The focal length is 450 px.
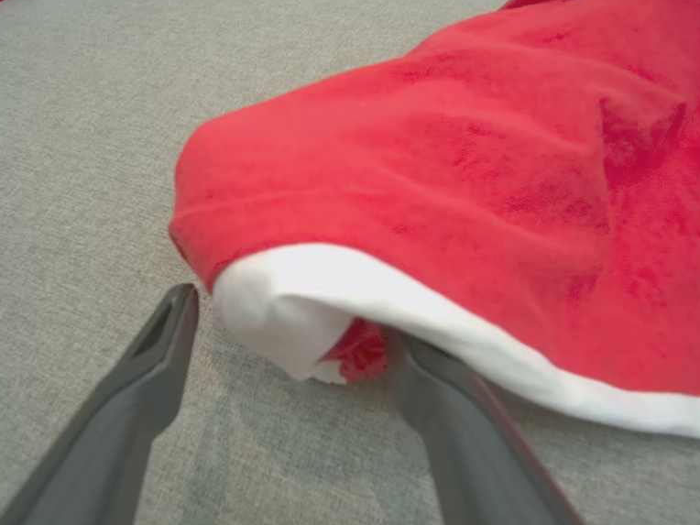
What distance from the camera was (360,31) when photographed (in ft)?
0.85

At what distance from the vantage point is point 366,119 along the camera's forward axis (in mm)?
116

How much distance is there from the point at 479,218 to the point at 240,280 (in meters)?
0.06

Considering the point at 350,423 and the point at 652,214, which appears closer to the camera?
the point at 350,423

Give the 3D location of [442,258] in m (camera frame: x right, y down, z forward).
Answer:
(0.019, -0.001, 0.100)

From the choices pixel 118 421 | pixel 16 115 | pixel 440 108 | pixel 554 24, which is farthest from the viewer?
pixel 16 115

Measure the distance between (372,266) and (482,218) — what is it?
3.1 centimetres

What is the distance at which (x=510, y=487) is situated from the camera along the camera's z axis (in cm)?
6.6

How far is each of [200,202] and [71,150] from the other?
0.450 feet

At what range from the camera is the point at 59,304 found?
14.6cm

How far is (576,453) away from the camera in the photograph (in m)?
0.13

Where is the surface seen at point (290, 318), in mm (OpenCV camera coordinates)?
(-12, 11, 89)

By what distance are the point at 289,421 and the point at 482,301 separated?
0.207 ft

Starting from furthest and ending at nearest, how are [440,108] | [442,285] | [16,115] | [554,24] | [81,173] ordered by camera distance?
[16,115]
[81,173]
[554,24]
[440,108]
[442,285]

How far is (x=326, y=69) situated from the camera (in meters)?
0.23

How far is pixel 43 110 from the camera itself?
8.28 inches

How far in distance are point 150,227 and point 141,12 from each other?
0.20 metres

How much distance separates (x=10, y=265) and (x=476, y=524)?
0.580 ft

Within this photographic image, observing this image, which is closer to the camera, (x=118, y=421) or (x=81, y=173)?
(x=118, y=421)

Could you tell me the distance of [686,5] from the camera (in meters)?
0.16

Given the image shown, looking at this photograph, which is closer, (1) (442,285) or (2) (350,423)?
(1) (442,285)

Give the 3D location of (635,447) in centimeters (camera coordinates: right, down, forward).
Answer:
(7.4, 4.9, 13.0)

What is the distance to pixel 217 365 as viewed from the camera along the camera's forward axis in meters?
0.14
